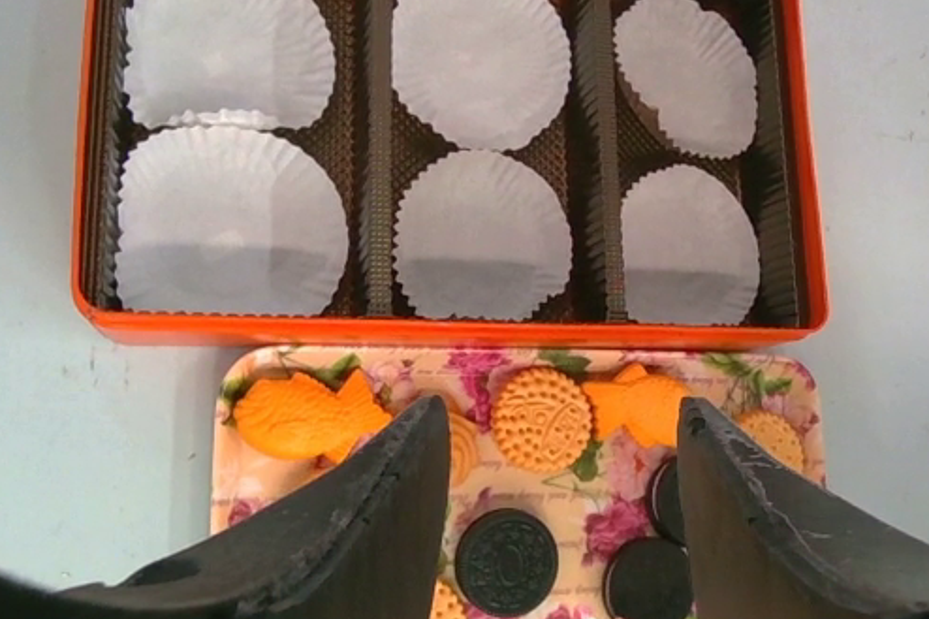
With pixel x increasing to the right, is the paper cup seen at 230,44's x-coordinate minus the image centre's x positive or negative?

Negative

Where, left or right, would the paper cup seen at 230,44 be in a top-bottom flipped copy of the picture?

Left

